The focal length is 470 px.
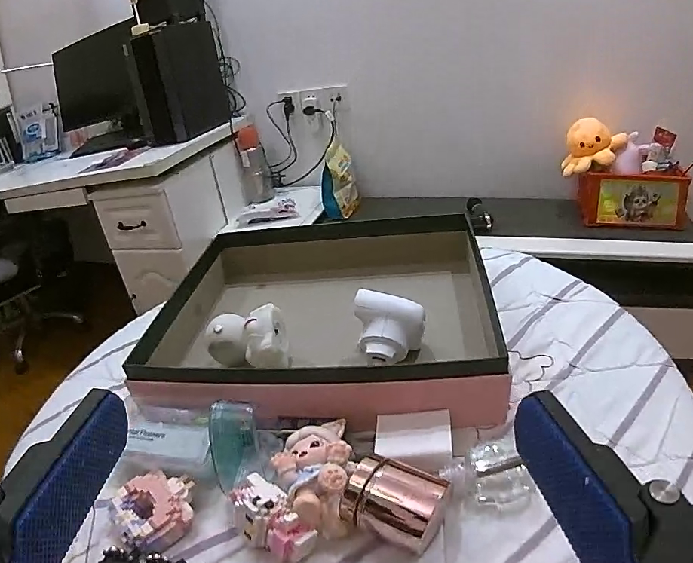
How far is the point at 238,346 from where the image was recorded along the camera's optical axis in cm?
36.1

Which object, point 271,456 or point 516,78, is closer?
point 271,456

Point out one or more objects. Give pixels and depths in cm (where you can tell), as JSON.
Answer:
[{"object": "glass bottle", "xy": [493, 475]}, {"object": "block donut", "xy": [154, 505], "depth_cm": 25.0}, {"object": "doll", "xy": [316, 463]}, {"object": "white desk", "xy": [116, 192], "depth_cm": 121.3}, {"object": "dark-rimmed pink box", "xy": [320, 399], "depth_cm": 30.9}, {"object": "rose-gold cylinder", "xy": [399, 501], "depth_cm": 22.5}]

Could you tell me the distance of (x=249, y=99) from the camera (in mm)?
1531

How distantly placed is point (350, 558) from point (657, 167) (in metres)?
1.340

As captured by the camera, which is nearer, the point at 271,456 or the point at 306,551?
the point at 306,551

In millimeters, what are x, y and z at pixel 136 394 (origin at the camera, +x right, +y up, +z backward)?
(-164, -91, -333)

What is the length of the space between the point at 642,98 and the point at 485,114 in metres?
0.519

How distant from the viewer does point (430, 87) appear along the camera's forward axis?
4.372 ft

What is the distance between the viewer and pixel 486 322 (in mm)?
353

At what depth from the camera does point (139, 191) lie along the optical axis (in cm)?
118.9

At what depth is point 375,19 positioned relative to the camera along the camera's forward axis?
1270 mm

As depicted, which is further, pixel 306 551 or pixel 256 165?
pixel 256 165

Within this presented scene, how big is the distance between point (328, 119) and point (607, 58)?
36.44 inches

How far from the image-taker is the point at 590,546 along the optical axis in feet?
0.225

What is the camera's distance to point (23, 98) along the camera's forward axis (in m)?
1.852

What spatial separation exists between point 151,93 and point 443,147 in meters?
0.926

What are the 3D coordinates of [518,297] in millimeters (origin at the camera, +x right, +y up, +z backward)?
(165, -16, -425)
